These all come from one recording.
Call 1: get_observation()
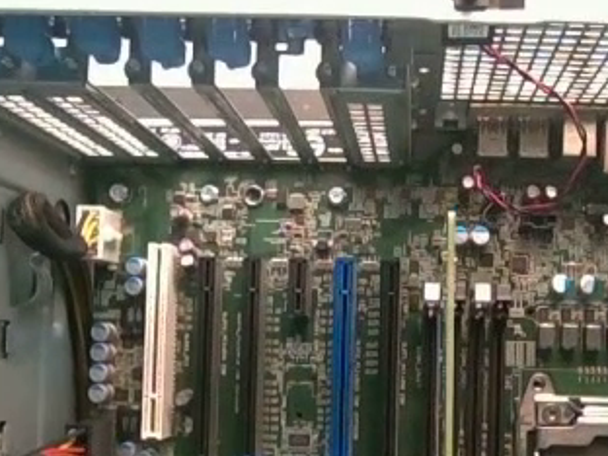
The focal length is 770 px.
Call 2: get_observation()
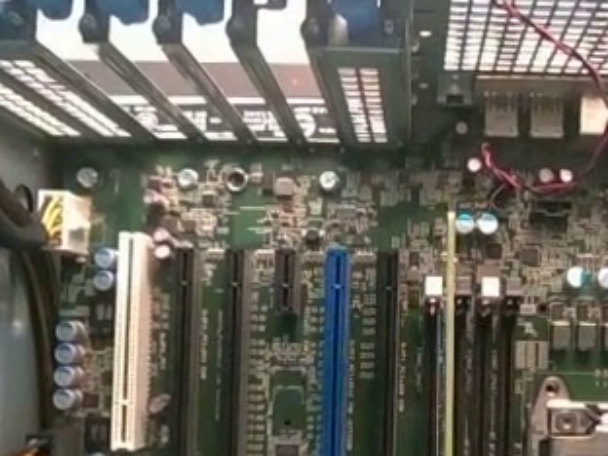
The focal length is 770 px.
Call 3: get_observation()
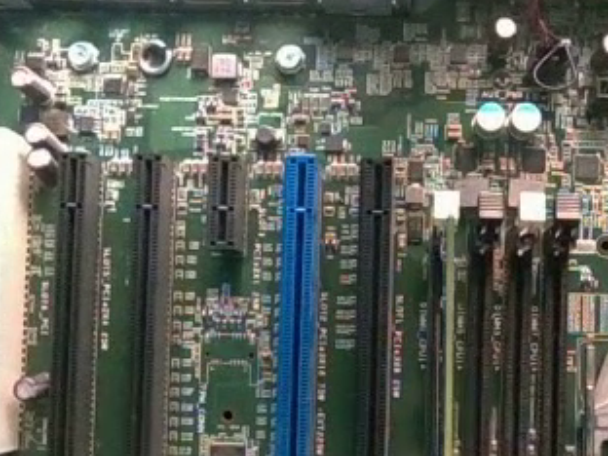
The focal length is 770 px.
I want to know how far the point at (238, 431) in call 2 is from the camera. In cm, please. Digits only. 30.6
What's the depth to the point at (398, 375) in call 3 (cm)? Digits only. 20.6
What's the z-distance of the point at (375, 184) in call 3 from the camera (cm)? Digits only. 20.7
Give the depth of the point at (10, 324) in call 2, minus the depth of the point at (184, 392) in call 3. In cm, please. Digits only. 9.8
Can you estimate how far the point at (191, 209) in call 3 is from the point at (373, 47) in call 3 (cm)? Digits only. 6.8
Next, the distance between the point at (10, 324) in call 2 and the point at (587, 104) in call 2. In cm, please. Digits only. 23.7
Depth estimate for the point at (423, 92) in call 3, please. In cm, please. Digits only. 21.8
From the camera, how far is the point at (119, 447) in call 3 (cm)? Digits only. 21.4
